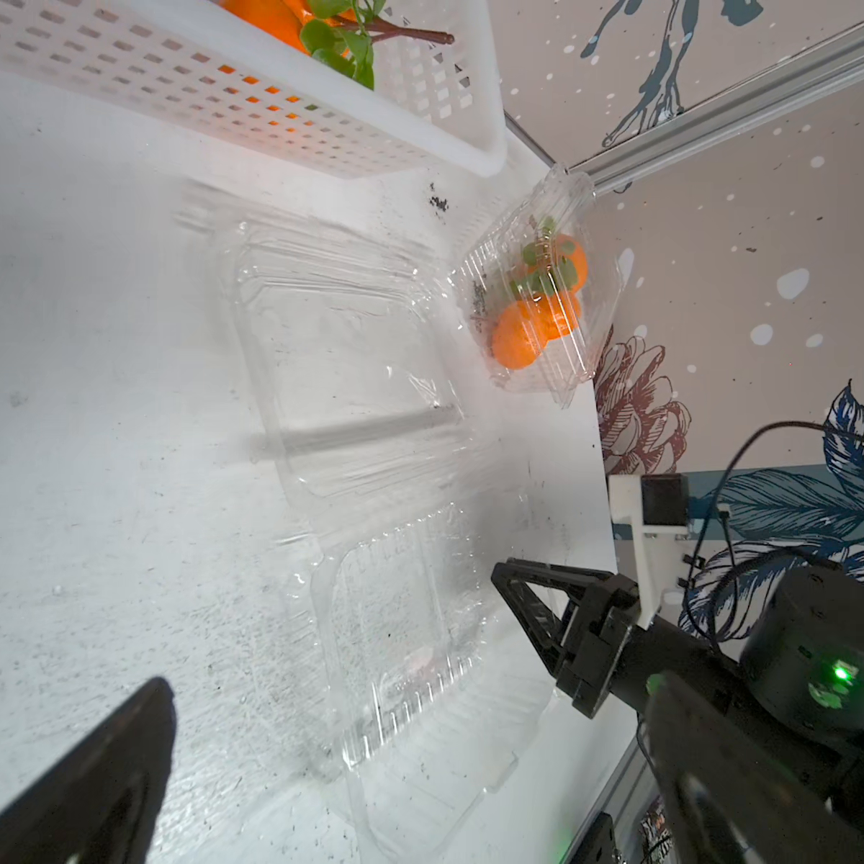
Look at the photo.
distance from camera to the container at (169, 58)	180 millimeters
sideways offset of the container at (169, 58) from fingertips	89 millimeters left
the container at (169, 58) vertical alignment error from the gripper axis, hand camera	119 millimeters up
